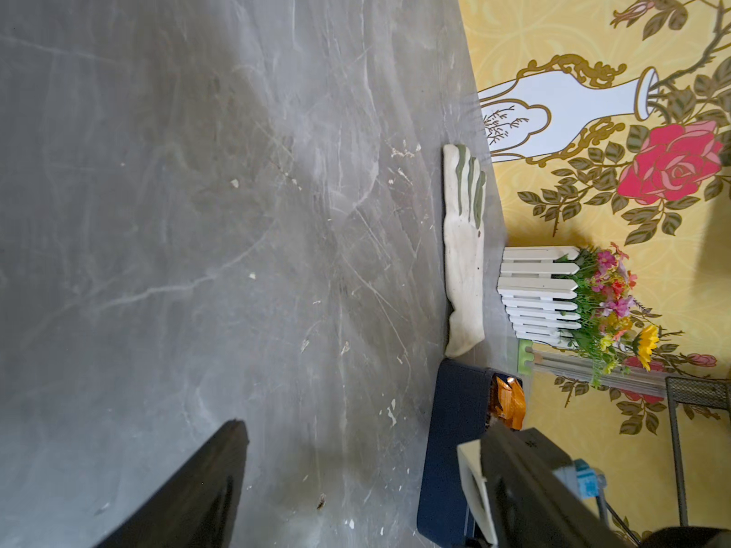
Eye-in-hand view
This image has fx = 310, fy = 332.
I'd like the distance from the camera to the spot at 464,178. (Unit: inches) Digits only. 16.0
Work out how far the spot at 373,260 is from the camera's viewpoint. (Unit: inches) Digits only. 10.6
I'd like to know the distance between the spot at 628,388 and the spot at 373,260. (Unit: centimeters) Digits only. 87.8
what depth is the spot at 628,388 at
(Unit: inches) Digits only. 31.0
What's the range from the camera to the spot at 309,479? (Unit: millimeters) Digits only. 219
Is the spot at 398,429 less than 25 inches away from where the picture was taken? Yes.
